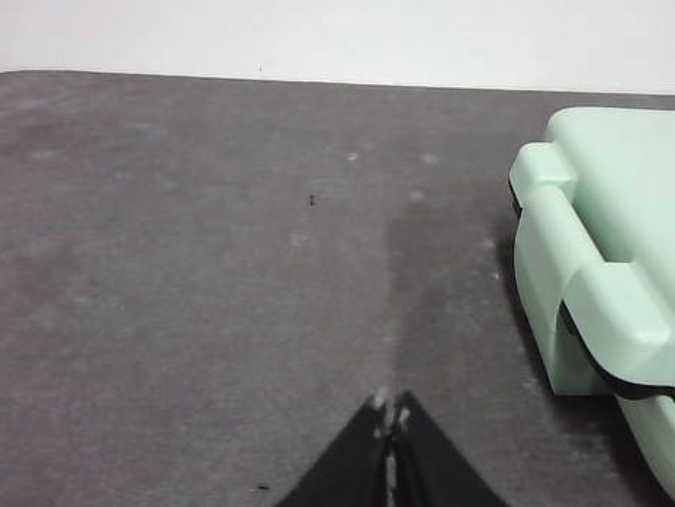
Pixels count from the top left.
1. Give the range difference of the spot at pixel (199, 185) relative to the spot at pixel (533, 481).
About 22.6 cm.
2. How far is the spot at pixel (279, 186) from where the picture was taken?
About 48.1 cm.
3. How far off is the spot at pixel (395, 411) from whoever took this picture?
About 11.1 cm.
